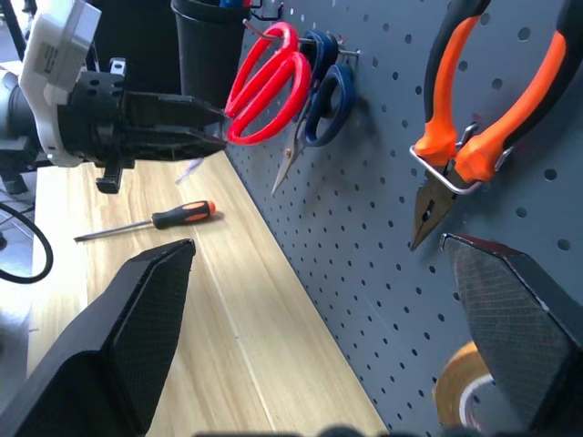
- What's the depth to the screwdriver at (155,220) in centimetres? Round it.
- 47 cm
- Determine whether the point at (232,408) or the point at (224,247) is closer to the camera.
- the point at (232,408)
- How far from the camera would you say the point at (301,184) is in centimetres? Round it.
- 40 cm
